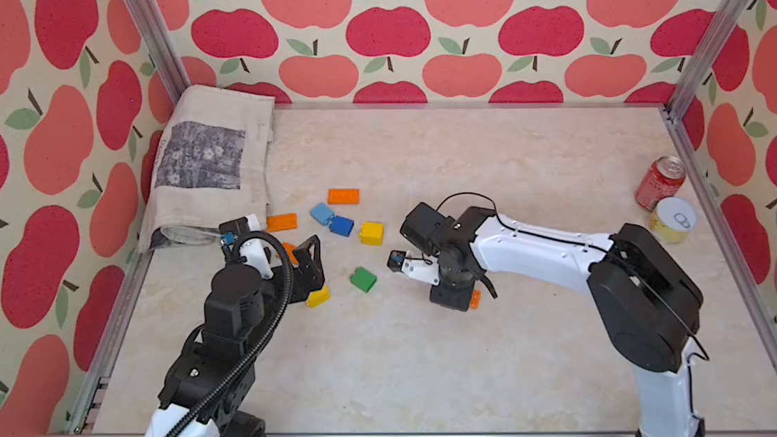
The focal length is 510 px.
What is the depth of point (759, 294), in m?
0.974
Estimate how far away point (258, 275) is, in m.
0.607
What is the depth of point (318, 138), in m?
1.189
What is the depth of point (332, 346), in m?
0.877
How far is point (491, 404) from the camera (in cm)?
81.3
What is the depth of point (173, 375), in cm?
56.6
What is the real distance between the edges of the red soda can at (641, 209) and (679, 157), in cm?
12.7
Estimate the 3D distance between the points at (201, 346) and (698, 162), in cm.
111.3
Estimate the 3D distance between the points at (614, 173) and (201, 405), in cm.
91.6
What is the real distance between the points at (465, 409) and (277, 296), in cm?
36.4
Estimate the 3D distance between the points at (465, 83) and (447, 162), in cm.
21.9
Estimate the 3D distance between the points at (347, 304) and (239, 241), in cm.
32.8
